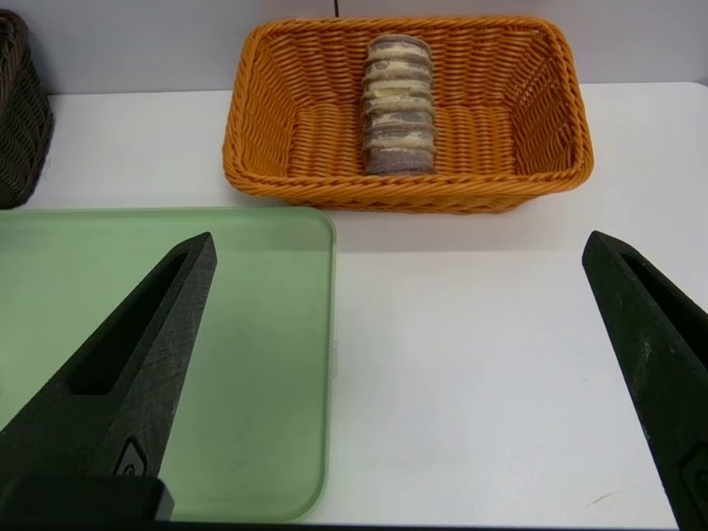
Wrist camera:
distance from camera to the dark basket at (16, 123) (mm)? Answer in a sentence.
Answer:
The depth is 451 mm.
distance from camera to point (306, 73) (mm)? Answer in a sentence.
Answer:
The depth is 496 mm.
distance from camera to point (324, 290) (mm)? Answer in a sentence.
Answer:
The depth is 430 mm.
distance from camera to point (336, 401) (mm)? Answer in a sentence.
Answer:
The depth is 387 mm.
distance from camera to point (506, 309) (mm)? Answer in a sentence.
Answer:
The depth is 416 mm.
